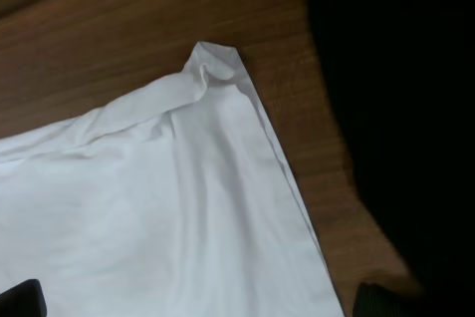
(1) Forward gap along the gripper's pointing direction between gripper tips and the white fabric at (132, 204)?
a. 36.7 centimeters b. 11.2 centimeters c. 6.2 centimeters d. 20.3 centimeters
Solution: d
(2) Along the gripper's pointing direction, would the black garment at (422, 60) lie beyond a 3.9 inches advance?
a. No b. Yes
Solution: b
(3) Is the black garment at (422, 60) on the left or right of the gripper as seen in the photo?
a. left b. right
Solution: b
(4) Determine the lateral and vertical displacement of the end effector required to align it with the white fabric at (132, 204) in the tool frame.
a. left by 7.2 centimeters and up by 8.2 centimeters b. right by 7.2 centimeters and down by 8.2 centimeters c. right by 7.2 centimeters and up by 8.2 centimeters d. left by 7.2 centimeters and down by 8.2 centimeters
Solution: d
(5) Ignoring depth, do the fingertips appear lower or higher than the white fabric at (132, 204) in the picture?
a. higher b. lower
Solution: b
